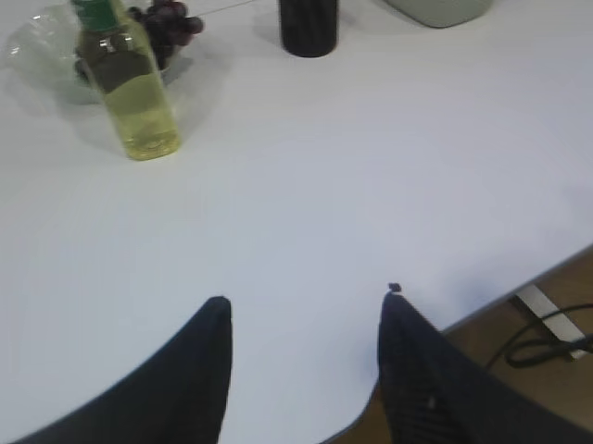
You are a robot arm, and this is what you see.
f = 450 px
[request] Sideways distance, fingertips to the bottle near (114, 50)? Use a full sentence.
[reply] To line the gripper up with the bottle near (114, 50), it needs to move 6.5 inches left.
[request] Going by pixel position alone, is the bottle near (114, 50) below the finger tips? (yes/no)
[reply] No.
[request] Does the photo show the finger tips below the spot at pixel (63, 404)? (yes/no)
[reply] No.
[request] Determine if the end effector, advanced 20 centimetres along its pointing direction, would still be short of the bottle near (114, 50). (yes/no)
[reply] Yes
